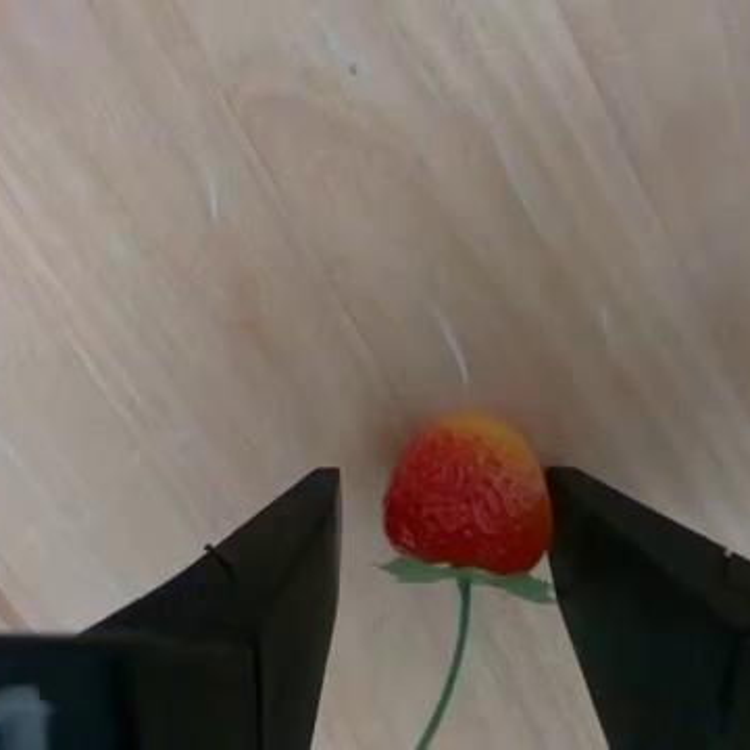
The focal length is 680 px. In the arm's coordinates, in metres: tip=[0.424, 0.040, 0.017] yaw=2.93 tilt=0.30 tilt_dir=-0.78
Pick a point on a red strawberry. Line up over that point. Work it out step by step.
Red strawberry: at (467, 517)
Going straight down, the gripper lands at: (445, 496)
Offset right in the picture ≈ 0.004 m
Offset up in the picture ≈ 0.001 m
Picture right, in the arm's axes = (cos(yaw), sin(yaw)) = (cos(2.93), sin(2.93)) = (-0.978, 0.210)
Picture up, in the arm's axes = (-sin(yaw), cos(yaw)) = (-0.210, -0.978)
Move = offset right × picture right + offset up × picture up = 0.004 × (-0.978, 0.210) + 0.001 × (-0.210, -0.978) = (-0.004, 0.000) m
Target = tip + move = (0.424, 0.040) + (-0.004, 0.000) = (0.420, 0.040) m
Length of the move = √((-0.004)² + 0.000²) = 0.004 m
Lined up before moving (within 0.02 m)? 0.004 < 0.02, so yes
